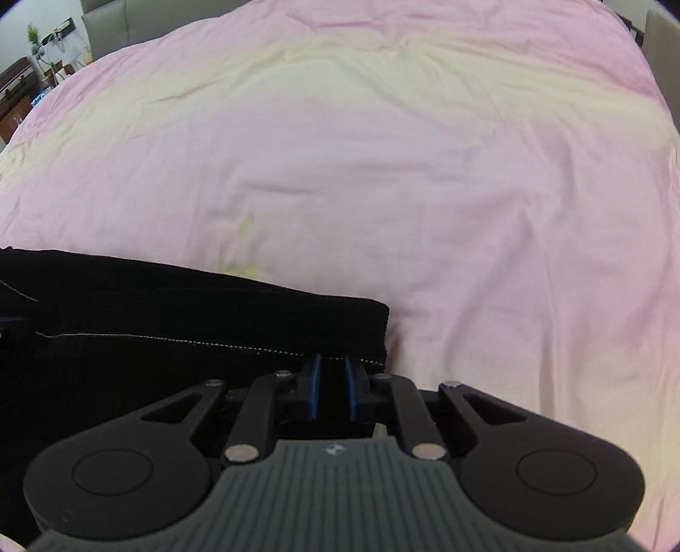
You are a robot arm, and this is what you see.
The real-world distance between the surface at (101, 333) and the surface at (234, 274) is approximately 9.2cm.
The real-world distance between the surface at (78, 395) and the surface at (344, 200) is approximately 21.8cm.
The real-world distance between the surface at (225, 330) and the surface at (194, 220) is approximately 11.5cm.
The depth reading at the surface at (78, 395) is 13.8cm.
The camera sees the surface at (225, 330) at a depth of 14.3cm.
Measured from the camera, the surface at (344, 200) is 20.7cm away.
